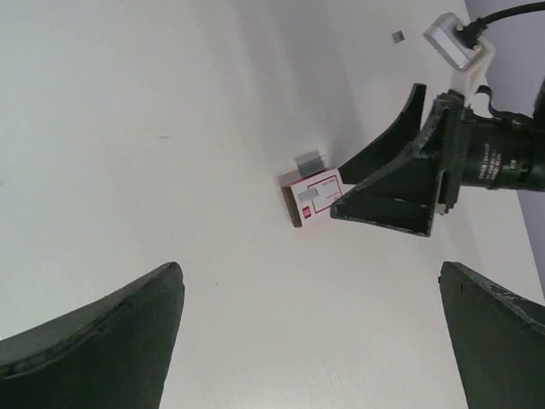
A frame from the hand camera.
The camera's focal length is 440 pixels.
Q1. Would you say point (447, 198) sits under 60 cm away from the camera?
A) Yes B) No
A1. A) Yes

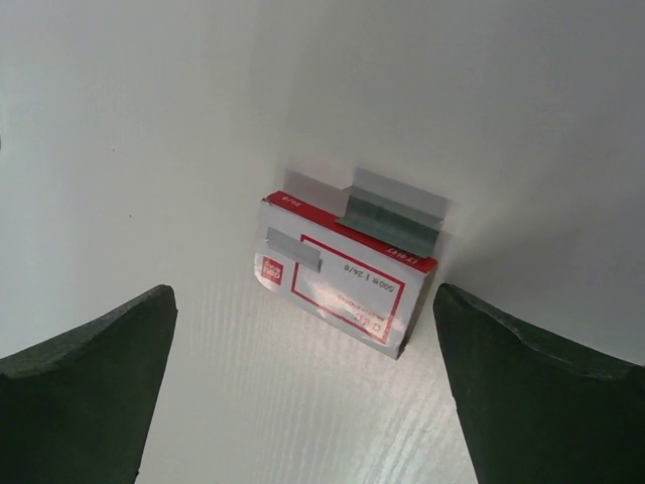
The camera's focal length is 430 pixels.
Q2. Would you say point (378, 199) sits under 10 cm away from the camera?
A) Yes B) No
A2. B) No

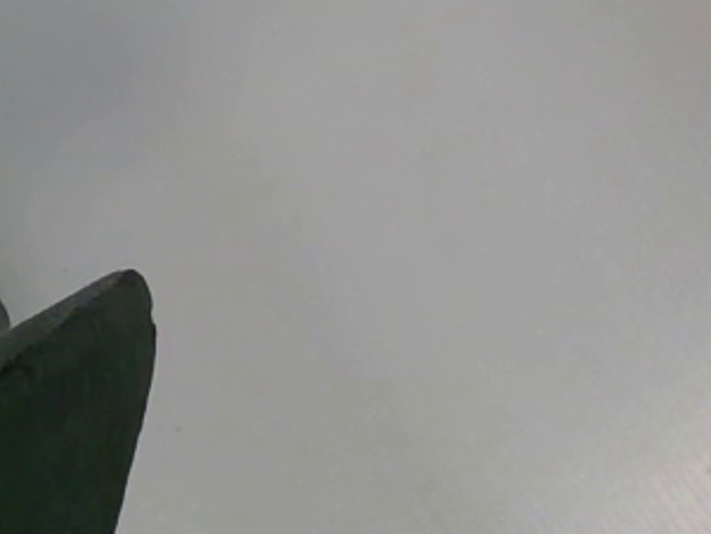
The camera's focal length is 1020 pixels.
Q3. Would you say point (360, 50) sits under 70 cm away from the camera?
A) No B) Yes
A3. B) Yes

